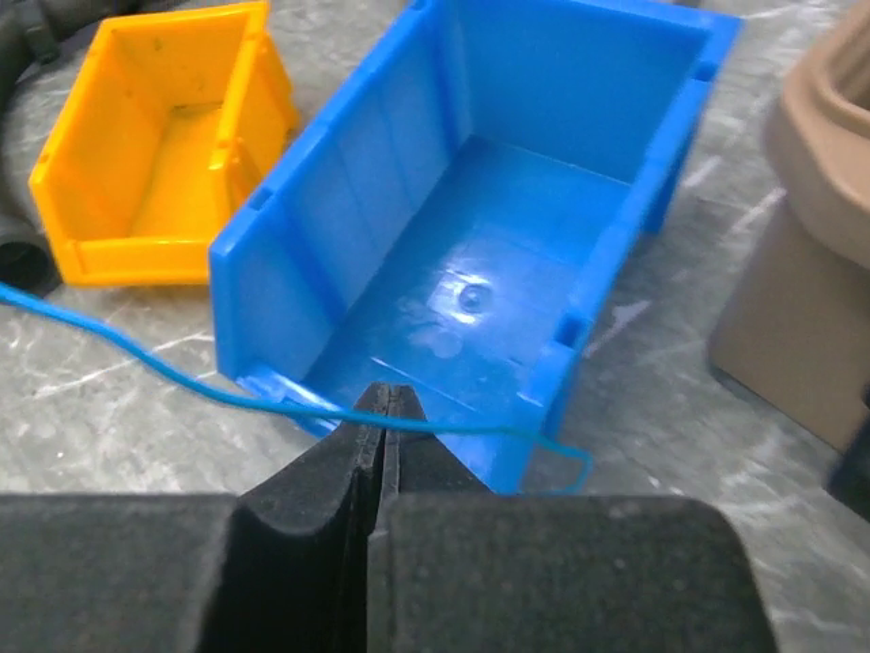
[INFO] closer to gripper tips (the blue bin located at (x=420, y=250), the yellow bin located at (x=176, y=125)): blue bin
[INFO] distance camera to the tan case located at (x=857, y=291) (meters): 0.18
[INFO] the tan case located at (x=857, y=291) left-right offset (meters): 0.14 to the right
